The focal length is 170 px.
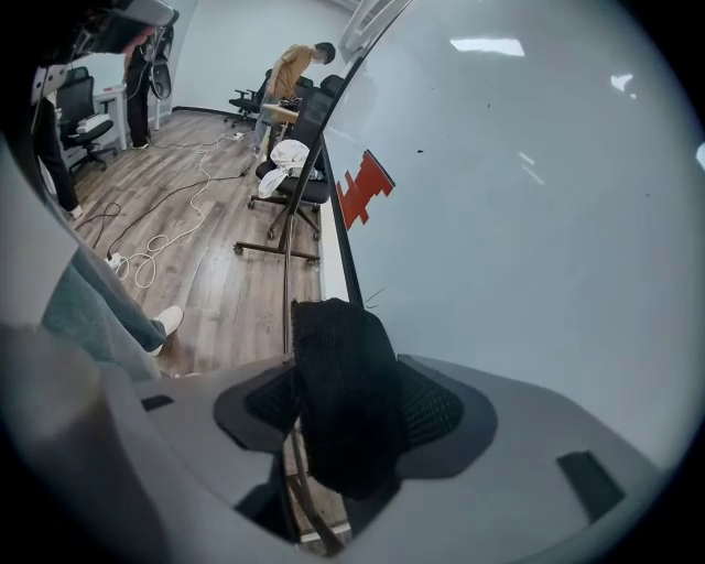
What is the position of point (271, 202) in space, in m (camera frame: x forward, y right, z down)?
(1.287, -0.681, -0.631)

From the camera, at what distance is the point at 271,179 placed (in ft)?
2.901

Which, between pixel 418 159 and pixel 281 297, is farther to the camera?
pixel 281 297

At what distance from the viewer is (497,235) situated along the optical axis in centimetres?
6.8

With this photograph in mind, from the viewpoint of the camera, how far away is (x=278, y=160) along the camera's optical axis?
871 mm

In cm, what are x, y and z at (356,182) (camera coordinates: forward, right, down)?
(21.3, 0.8, -12.9)

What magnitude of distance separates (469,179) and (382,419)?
0.153 m

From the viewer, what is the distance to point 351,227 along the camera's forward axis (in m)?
0.205

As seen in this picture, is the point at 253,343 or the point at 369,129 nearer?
the point at 369,129

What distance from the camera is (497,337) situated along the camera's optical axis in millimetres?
62

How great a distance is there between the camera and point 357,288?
0.575 feet

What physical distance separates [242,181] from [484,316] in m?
1.970

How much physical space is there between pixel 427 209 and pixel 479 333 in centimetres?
8.7

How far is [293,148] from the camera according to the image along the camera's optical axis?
0.890 m

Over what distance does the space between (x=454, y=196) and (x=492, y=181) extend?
0.085ft

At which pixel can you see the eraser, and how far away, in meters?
(337, 340), 0.099 meters

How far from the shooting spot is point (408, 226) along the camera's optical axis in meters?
0.125

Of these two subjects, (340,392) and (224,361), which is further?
(224,361)

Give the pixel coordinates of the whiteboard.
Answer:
(529, 219)
